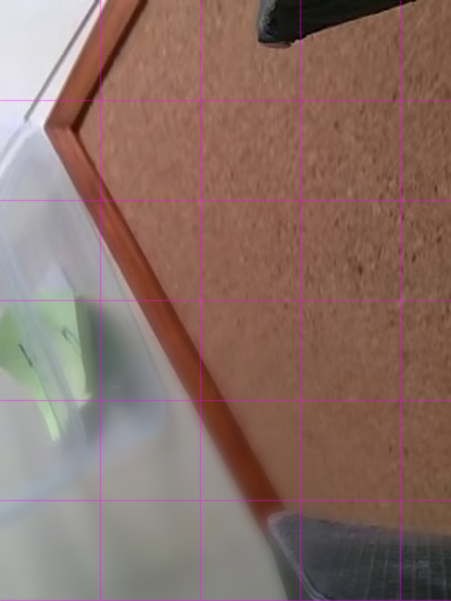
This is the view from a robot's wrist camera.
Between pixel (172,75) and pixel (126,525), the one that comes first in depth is pixel (172,75).
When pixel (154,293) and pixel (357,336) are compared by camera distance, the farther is pixel (154,293).
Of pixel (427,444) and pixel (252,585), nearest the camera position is pixel (427,444).
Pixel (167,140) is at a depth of 301 millimetres.
